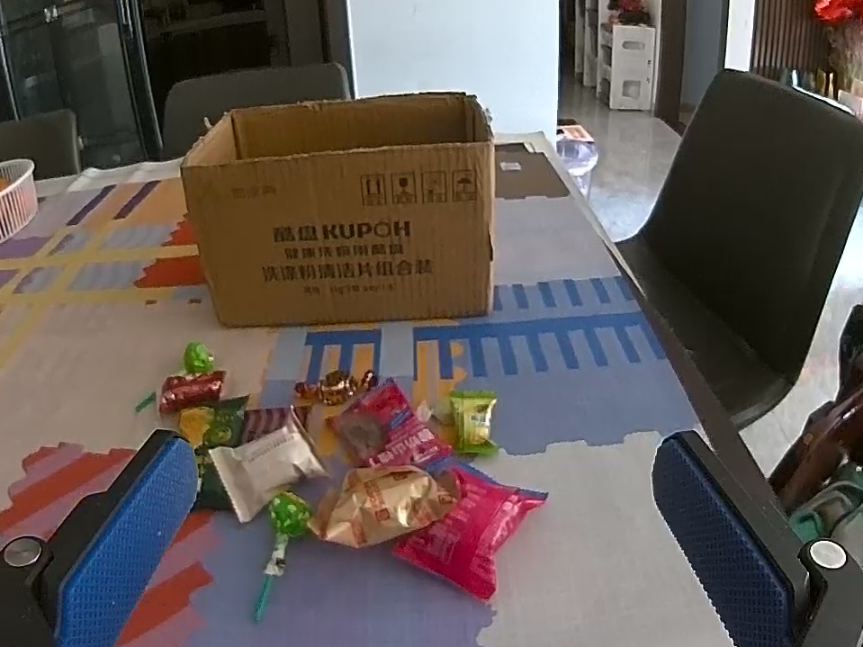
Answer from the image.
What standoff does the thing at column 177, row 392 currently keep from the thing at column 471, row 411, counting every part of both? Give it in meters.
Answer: Approximately 0.163 metres.
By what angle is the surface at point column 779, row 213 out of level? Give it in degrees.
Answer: Approximately 73°.
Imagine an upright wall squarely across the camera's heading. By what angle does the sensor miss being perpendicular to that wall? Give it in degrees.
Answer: Approximately 53°.
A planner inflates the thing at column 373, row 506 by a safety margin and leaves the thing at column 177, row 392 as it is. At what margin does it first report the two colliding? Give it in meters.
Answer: Approximately 0.133 metres.
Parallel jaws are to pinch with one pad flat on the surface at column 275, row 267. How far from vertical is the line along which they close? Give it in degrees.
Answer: Approximately 86°.
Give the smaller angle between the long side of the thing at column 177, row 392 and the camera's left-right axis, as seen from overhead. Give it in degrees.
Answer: Approximately 16°.
